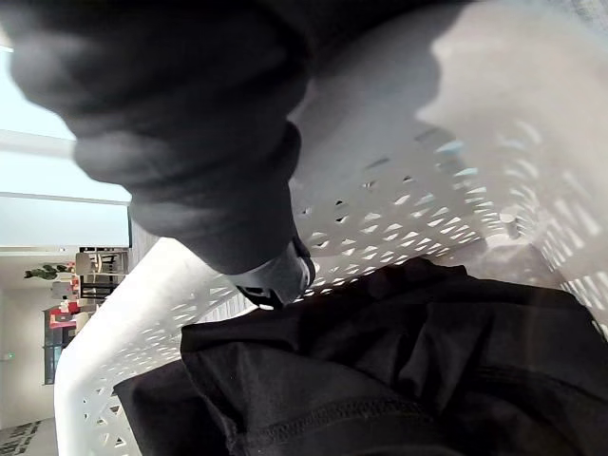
In this photo, of the surface at (567, 398) and the surface at (287, 153), the one closer to the camera is the surface at (287, 153).
The z-distance from the camera to the surface at (154, 302) is 122 mm.
In camera coordinates, the surface at (164, 329) has a depth of 146 mm.
From the viewpoint of this photo, the surface at (263, 212) is 72 mm away.
The z-distance from the camera to the surface at (577, 298) is 122 mm.
A straight line from the surface at (263, 212) to the surface at (338, 130) would be 28 mm long.
